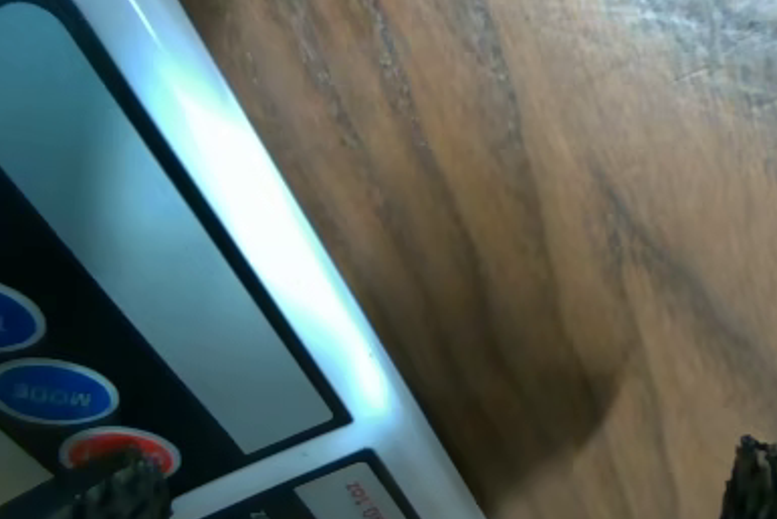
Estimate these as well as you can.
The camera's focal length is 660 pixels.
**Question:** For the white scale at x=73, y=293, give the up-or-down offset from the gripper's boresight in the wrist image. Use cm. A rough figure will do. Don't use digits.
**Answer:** up: three centimetres

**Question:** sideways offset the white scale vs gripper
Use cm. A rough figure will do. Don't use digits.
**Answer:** left: four centimetres

